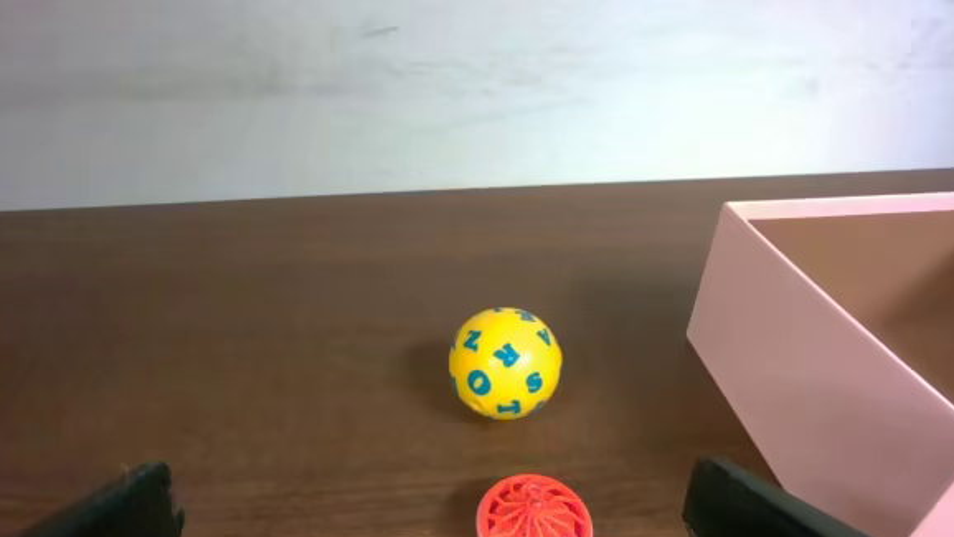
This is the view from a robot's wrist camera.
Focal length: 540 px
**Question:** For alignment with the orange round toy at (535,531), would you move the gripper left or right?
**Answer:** I'd say right.

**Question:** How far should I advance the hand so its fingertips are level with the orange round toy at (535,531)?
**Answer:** 10.0 centimetres or so.

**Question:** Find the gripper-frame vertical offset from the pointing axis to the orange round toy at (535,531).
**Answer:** Shift 12.9 centimetres down.

